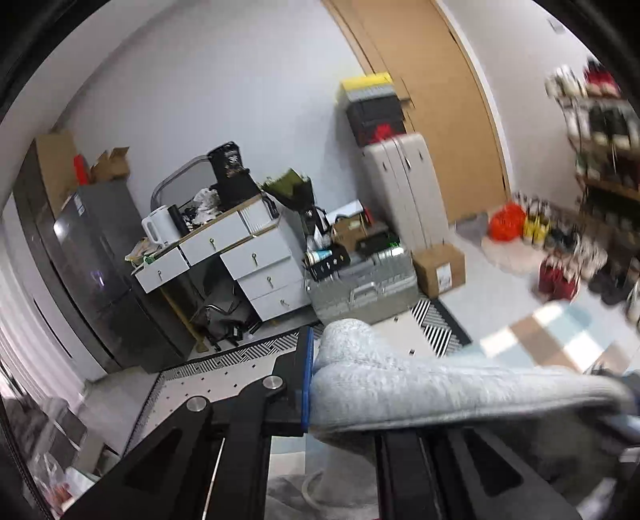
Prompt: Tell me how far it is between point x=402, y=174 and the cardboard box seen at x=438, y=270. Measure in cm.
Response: ~49.5 cm

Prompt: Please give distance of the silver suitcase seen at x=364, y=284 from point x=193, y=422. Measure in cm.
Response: ~103.7 cm

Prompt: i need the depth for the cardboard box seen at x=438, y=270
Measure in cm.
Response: ~102.0 cm

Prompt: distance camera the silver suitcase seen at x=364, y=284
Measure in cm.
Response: ~107.1 cm

